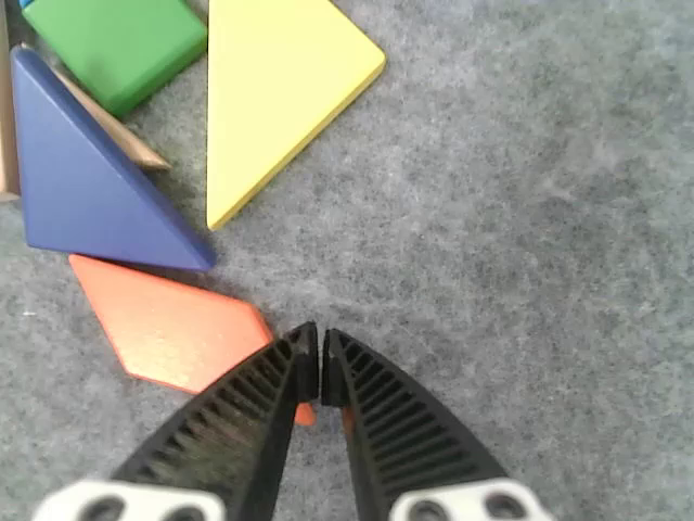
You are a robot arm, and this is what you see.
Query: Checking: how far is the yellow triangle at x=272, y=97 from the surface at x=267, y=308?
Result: Around 6.0 centimeters, point to point.
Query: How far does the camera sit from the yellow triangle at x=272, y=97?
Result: I'd estimate 14.1 centimeters.
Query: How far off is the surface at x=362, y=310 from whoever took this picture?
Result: The depth is 13.9 centimeters.
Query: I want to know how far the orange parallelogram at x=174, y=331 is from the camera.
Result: About 13.3 centimeters.
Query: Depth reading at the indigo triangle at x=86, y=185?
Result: I'd estimate 12.9 centimeters.
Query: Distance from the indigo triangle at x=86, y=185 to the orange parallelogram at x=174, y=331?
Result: Around 4.5 centimeters, point to point.
